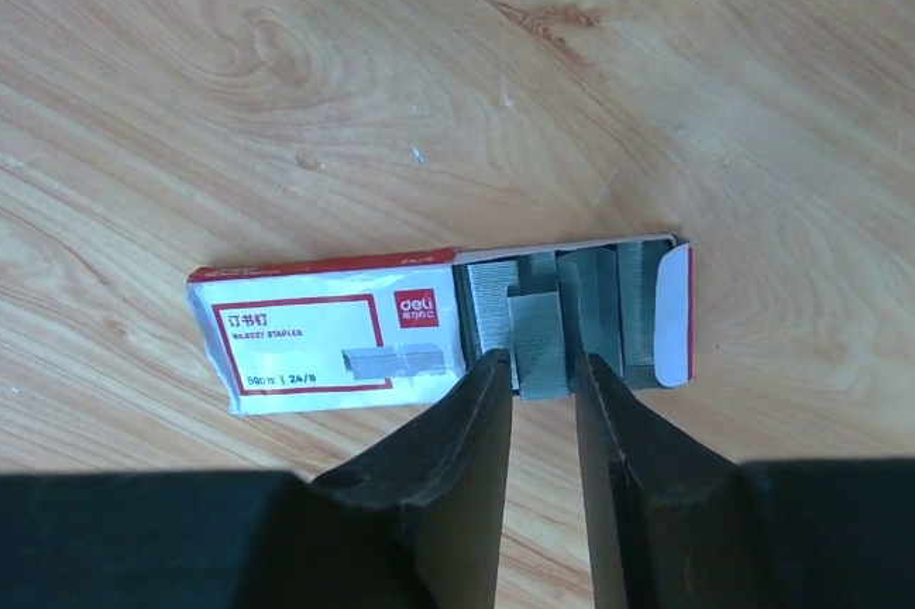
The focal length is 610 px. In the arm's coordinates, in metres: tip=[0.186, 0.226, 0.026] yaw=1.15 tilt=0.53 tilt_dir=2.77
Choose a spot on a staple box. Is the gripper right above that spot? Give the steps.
Staple box: at (326, 341)
Going straight down, the gripper lands at: (546, 351)
Offset right in the image ≈ -0.057 m
Offset up in the image ≈ 0.003 m
Image right, in the arm's axes = (cos(yaw), sin(yaw)) = (cos(1.15), sin(1.15)) = (0.408, 0.913)
Image up, in the arm's axes = (-sin(yaw), cos(yaw)) = (-0.913, 0.408)
Move = offset right × image right + offset up × image up = -0.057 × (0.408, 0.913) + 0.003 × (-0.913, 0.408) = (-0.026, -0.051) m
New position = tip + move = (0.186, 0.226) + (-0.026, -0.051) = (0.160, 0.175) m
Length of the move = √((-0.026)² + (-0.051)²) = 0.057 m
Lined up (within 0.02 m)? 0.057 ≥ 0.02, so no
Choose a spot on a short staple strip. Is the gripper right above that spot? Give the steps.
Short staple strip: at (535, 329)
Going straight down, the gripper lands at: (546, 351)
Offset right in the image ≈ -0.003 m
Offset up in the image ≈ 0.006 m
Image right, in the arm's axes = (cos(yaw), sin(yaw)) = (cos(1.15), sin(1.15)) = (0.408, 0.913)
Image up, in the arm's axes = (-sin(yaw), cos(yaw)) = (-0.913, 0.408)
Move = offset right × image right + offset up × image up = -0.003 × (0.408, 0.913) + 0.006 × (-0.913, 0.408) = (-0.007, 0.000) m
New position = tip + move = (0.186, 0.226) + (-0.007, 0.000) = (0.179, 0.226) m
Length of the move = √((-0.007)² + 0.000²) = 0.007 m
Lined up (within 0.02 m)? 0.007 < 0.02, so yes
